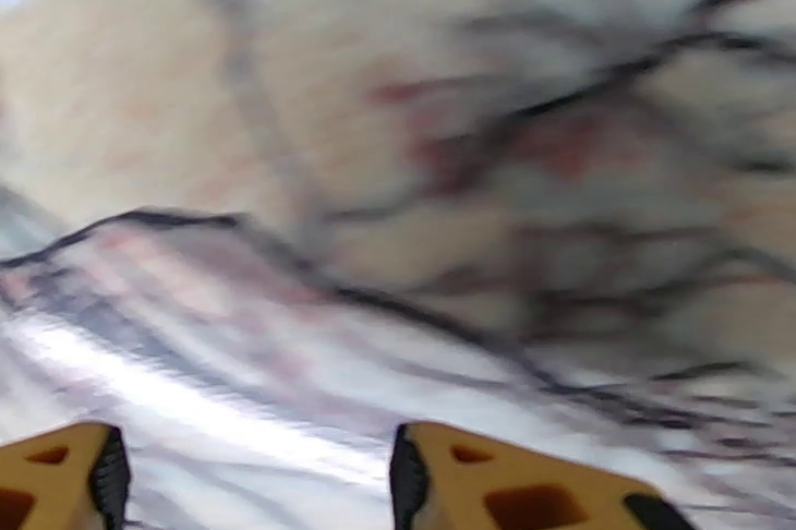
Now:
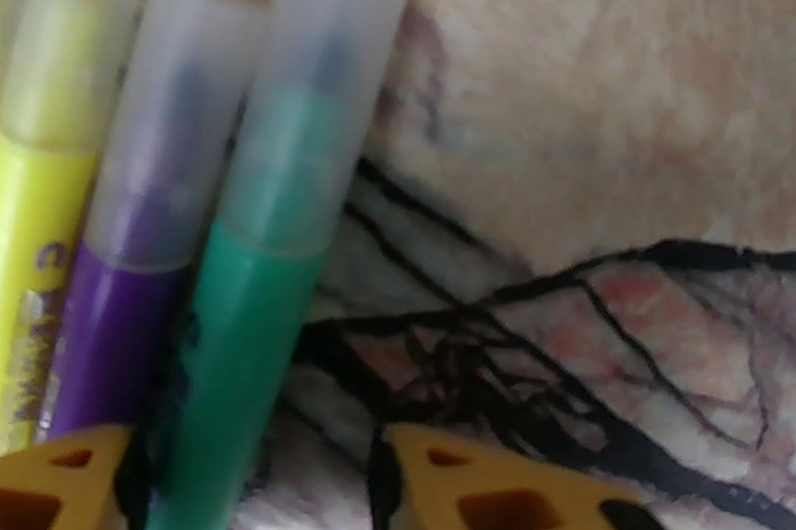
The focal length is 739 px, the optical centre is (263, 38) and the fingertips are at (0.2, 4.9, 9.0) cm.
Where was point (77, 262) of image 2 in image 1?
out of view
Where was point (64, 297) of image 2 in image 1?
out of view
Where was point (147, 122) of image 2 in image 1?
out of view
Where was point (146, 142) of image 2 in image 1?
out of view
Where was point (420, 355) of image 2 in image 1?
[30, 280]
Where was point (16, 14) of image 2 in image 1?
out of view
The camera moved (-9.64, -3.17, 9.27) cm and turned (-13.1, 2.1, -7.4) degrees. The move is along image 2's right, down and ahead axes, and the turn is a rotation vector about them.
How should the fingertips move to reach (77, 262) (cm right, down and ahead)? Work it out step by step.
Same point in image 1: out of view, so can't triangulate
Depth ≈ 9.4 cm
Right of the camera ≈ -2.5 cm
Down from the camera ≈ 3.0 cm
From the fingertips = (right, down, depth) − fingertips = (-2.5, 3.0, 9.4) − (0.2, 4.9, 9.0) = (-2.7, -1.9, 0.4) cm
Between the fingers? maybe
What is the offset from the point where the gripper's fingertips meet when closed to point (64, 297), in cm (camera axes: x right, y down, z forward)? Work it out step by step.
Same point in image 1: out of view, so can't triangulate
Depth ≈ 9.5 cm
Right of the camera ≈ -2.8 cm
Down from the camera ≈ 3.6 cm
From the fingertips = (right, down, depth) − fingertips = (-2.8, 3.6, 9.5) − (0.2, 4.9, 9.0) = (-3.0, -1.3, 0.5) cm
Between the fingers? maybe
